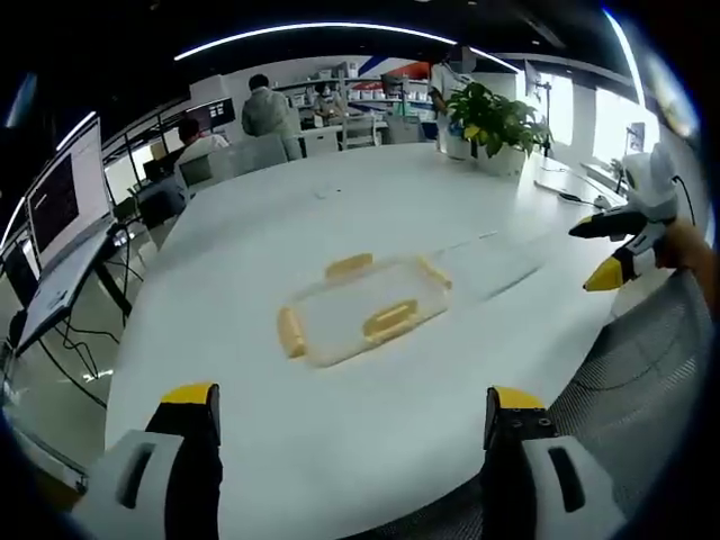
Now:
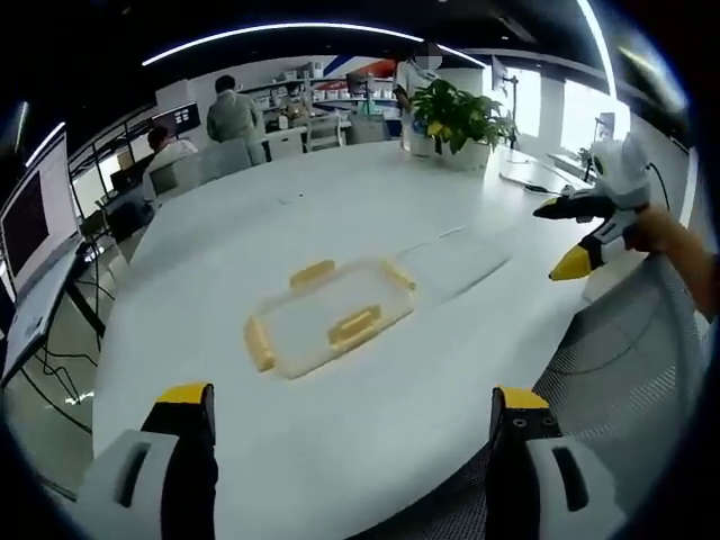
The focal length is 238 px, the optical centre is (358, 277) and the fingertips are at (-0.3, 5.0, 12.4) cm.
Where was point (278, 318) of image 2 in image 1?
[311, 307]
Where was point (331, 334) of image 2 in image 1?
[366, 326]
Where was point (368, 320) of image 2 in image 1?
[404, 313]
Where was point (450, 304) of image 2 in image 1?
[485, 305]
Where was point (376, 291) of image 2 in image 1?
[412, 287]
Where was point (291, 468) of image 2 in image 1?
[310, 458]
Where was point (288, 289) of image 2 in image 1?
[323, 279]
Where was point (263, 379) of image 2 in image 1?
[293, 366]
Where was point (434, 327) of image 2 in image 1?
[468, 327]
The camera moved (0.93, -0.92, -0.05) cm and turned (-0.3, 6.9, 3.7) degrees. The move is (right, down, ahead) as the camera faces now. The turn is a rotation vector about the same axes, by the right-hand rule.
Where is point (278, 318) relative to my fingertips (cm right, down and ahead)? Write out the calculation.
In image 1: (311, 307)
Lens distortion: small
Corrected for the turn = (311, 307) rotated by (0.3, -6.9, -3.7) degrees = (282, 311)
Disparity in y = 311 - 318 = -7 px, too small to triangulate
Depth ≈ 26.7 cm
Right of the camera ≈ -9.5 cm
Down from the camera ≈ 4.9 cm
From the fingertips = (right, down, depth) - fingertips = (-9.5, 4.9, 26.7) - (-0.3, 5.0, 12.4) = (-9.2, -0.1, 14.3) cm
Is that point where the fingertips would close? no
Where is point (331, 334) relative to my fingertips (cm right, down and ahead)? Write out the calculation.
In image 1: (366, 326)
Lens distortion: small
Corrected for the turn = (366, 326) rotated by (0.3, -6.9, -3.7) degrees = (340, 325)
Disparity in x = 340 - 331 = 9 px, too small to triangulate
Depth ≈ 22.1 cm
Right of the camera ≈ -2.6 cm
Down from the camera ≈ 5.5 cm
From the fingertips = (right, down, depth) - fingertips = (-2.6, 5.5, 22.1) - (-0.3, 5.0, 12.4) = (-2.3, 0.5, 9.7) cm
Is that point where the fingertips would close? no
